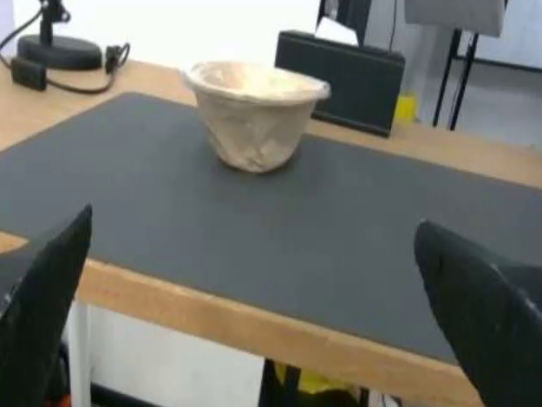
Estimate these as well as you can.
Q1. Give me the depth of the paper bowl near (256, 113). (in m)
A1. about 0.388 m

Q2. which of the surface at (279, 205) and the surface at (539, 302) does the camera see from farther away
A2. the surface at (279, 205)

Q3. Does the camera see the surface at (1, 365) from a shorter distance than the surface at (83, 69)?
A3. yes

Q4. how about the surface at (377, 135), is it farther than 1 m from the camera
A4. no

Q5. is the surface at (96, 133) more distant from the lens than the surface at (229, 290)
A5. yes

Q6. What's the as-the-crow-flies distance from the paper bowl near (256, 113) to the surface at (229, 290) (m)?
A6. about 0.157 m

Q7. How much distance lies between the surface at (1, 365) and the surface at (539, 302), point to point (m)?
A7. about 0.108 m

